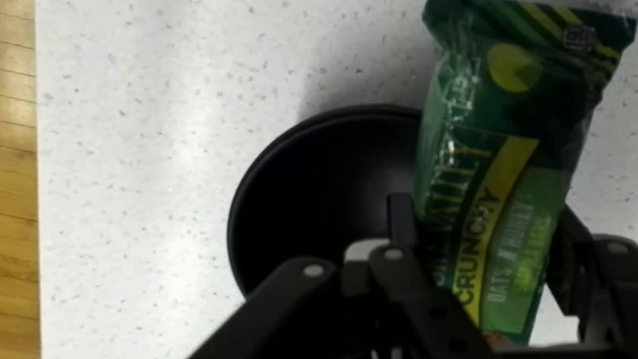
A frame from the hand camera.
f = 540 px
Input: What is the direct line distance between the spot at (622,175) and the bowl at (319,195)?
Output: Approx. 153 mm.
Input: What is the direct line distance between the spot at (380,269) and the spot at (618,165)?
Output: Approx. 190 mm.
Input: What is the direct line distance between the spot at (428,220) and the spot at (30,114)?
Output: Approx. 1217 mm.
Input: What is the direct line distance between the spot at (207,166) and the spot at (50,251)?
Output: Approx. 102 mm.
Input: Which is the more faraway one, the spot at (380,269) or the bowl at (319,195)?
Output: The bowl at (319,195).
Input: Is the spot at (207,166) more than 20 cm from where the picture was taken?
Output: Yes.
